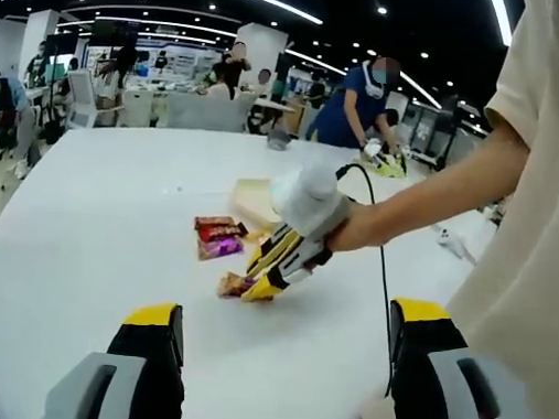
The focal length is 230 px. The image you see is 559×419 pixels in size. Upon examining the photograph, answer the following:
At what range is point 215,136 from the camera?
1.01 m

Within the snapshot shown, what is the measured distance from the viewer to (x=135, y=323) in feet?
0.25

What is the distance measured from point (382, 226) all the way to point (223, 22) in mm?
6687

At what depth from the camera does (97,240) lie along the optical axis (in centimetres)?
31.9

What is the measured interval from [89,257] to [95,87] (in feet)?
5.68

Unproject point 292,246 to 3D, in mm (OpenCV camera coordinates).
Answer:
(16, 46, 289)

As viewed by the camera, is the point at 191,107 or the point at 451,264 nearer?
the point at 451,264

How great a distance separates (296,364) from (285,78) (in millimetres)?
4261

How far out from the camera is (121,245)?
0.34 meters

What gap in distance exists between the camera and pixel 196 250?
389 millimetres

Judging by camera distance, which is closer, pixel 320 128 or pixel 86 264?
pixel 86 264

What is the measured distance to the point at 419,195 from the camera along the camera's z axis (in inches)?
9.26

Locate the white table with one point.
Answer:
(77, 222)

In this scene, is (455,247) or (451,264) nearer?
(451,264)

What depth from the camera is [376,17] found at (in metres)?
2.66

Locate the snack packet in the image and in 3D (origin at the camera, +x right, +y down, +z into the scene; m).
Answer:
(233,283), at (-0.068, 0.110, 0.328)

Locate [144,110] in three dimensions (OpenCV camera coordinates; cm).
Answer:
(-153.3, -109.3, 215.8)

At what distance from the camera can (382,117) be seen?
4.976 feet

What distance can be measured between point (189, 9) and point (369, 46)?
4.36 meters
